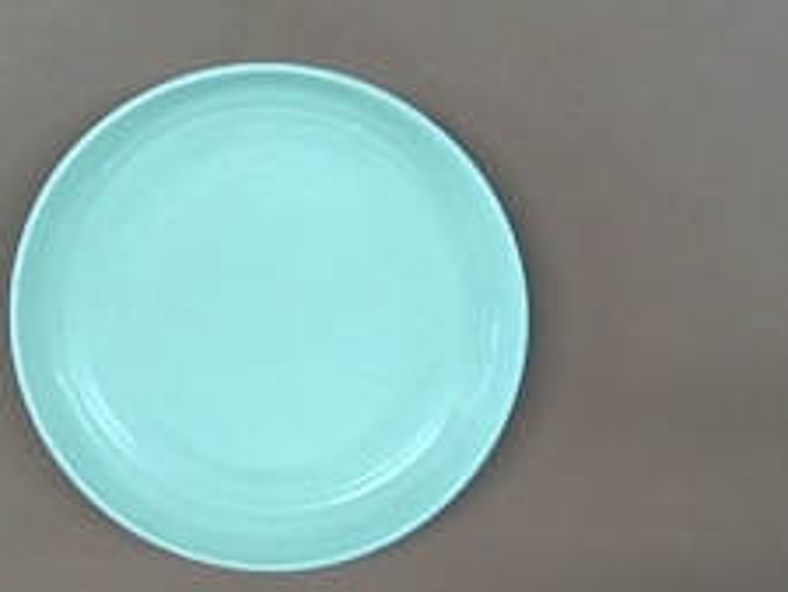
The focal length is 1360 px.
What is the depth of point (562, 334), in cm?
54.5
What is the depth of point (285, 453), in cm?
55.3
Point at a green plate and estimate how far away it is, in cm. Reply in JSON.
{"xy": [267, 313], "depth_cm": 53.9}
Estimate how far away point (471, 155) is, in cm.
52.8
